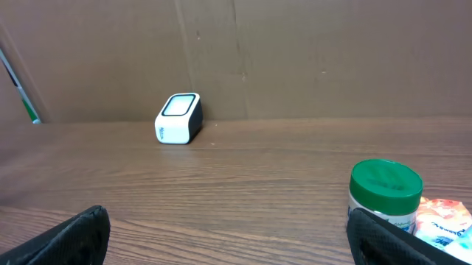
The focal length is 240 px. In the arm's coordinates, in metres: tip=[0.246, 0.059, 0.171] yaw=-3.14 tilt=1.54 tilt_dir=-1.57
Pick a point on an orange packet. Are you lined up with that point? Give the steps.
Orange packet: pixel (442, 220)
Where the gripper would land if lowered vertically: below the image
Gap right in the image ≈ 0.205 m
Gap up in the image ≈ 0.117 m
Image right, in the arm's axes = (cos(yaw), sin(yaw)) = (cos(-3.14), sin(-3.14)) = (-1.000, -0.002)
Image up, in the arm's axes = (-sin(yaw), cos(yaw)) = (0.002, -1.000)
Move = gap right × image right + gap up × image up = 0.205 × (-1.000, -0.002) + 0.117 × (0.002, -1.000) = (-0.205, -0.117) m
Goal = tip + move = (0.246, 0.059) + (-0.205, -0.117) = (0.041, -0.058) m
Distance to move = √((-0.205)² + (-0.117)²) = 0.236 m
Lined up (within 0.02 m)? 0.236 ≥ 0.02, so no
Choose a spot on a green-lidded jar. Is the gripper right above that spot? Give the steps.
Green-lidded jar: pixel (384, 193)
Where the gripper would land if lowered vertically: below the image
Gap right in the image ≈ 0.136 m
Gap up in the image ≈ 0.115 m
Image right, in the arm's axes = (cos(yaw), sin(yaw)) = (cos(-3.14), sin(-3.14)) = (-1.000, -0.002)
Image up, in the arm's axes = (-sin(yaw), cos(yaw)) = (0.002, -1.000)
Move = gap right × image right + gap up × image up = 0.136 × (-1.000, -0.002) + 0.115 × (0.002, -1.000) = (-0.136, -0.115) m
Goal = tip + move = (0.246, 0.059) + (-0.136, -0.115) = (0.110, -0.056) m
Distance to move = √((-0.136)² + (-0.115)²) = 0.178 m
Lined up (within 0.02 m)? 0.178 ≥ 0.02, so no
